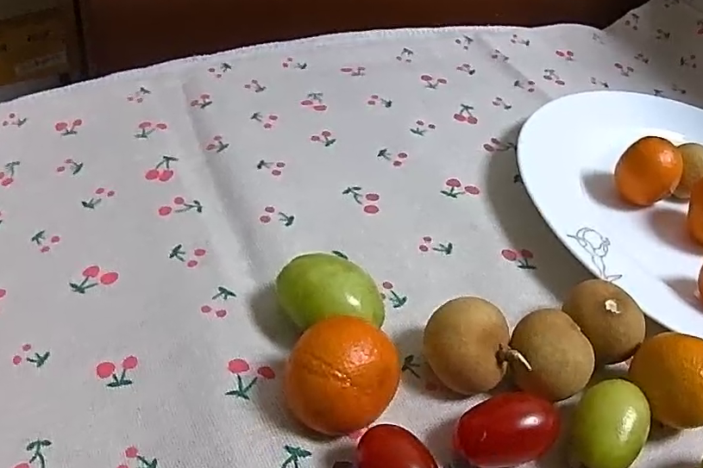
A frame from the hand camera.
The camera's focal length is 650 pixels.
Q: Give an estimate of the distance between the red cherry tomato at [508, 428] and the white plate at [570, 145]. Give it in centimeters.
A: 17.4cm
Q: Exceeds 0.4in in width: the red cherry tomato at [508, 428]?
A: yes
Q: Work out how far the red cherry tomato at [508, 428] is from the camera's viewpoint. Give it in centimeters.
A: 17.7cm
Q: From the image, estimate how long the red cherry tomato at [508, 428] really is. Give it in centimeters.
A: 3.2cm
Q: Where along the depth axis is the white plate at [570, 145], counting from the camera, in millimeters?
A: 297mm
